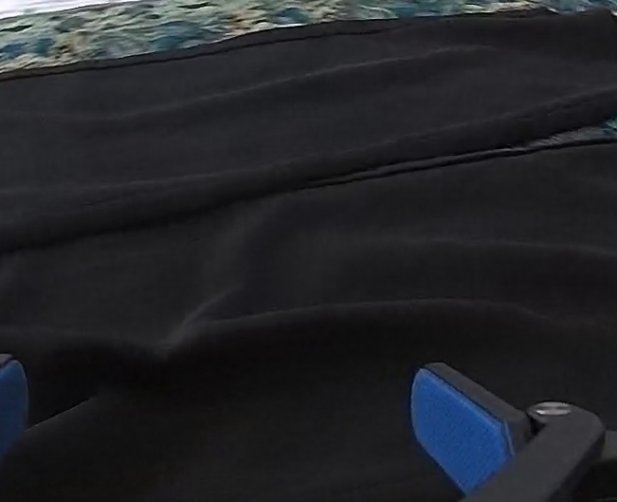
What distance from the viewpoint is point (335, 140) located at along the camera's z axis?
0.376 m

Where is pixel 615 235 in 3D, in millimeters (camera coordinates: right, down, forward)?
(139, -5, 299)

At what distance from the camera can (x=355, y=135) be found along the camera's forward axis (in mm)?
382

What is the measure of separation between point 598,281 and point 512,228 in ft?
0.163

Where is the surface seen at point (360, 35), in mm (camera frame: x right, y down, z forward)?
(42, -162, 520)

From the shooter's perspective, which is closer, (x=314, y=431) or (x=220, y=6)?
(x=314, y=431)

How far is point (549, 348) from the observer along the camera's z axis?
240 mm

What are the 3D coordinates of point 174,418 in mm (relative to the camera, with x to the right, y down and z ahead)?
(-41, 53, 217)

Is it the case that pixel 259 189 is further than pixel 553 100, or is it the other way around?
pixel 553 100

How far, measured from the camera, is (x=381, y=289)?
26.9 cm

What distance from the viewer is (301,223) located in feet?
1.010

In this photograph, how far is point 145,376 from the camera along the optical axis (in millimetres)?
221

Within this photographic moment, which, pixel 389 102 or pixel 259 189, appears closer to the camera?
pixel 259 189

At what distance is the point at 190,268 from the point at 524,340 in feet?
0.440

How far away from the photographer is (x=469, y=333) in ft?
0.796

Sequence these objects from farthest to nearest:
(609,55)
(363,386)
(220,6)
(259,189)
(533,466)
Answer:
(220,6) → (609,55) → (259,189) → (363,386) → (533,466)

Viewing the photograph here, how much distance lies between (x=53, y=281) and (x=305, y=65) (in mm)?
257

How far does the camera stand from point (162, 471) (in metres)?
0.202

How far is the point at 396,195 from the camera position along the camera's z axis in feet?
1.062

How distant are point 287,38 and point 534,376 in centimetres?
35.6

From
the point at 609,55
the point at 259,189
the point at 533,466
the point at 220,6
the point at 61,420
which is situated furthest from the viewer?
the point at 220,6

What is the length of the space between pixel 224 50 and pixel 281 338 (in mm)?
319

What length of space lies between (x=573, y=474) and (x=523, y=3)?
62.1 centimetres
